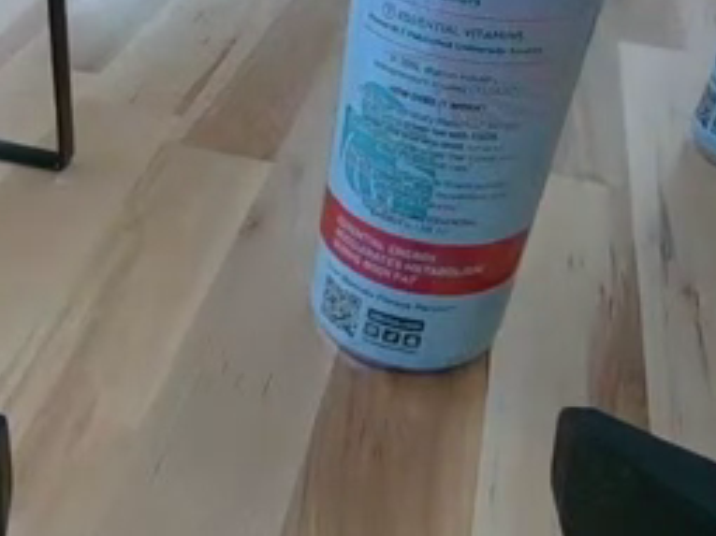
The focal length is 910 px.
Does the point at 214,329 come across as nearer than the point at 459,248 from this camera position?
No

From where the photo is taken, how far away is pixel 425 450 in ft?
0.809

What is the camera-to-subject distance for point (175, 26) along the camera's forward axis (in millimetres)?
439

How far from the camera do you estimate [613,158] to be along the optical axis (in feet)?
1.266

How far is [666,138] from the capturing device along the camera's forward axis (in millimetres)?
404

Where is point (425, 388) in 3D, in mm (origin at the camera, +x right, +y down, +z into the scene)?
(18, 35, 265)

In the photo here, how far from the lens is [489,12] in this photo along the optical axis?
202 mm

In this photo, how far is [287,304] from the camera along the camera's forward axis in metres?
0.286

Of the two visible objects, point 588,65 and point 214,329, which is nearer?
point 214,329

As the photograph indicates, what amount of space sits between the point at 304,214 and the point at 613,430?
0.230 metres

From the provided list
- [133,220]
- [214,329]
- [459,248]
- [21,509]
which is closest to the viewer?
[21,509]

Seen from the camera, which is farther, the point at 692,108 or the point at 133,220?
the point at 692,108

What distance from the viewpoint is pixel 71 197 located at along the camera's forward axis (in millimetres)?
316

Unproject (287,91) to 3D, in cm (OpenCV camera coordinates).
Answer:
(-3.2, -7.6, 39.8)

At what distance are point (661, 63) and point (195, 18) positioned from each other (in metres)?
0.224

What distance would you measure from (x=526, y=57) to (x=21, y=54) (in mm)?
273

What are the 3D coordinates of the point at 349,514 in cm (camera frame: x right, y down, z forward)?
(-0.3, 6.1, 22.5)

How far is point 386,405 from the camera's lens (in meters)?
0.258

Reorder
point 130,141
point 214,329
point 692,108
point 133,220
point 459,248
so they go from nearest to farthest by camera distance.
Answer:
point 459,248 → point 214,329 → point 133,220 → point 130,141 → point 692,108

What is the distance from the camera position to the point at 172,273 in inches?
11.40

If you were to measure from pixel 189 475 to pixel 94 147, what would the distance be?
0.542 ft

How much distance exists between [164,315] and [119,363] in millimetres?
24

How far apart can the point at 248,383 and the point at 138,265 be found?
0.207 feet
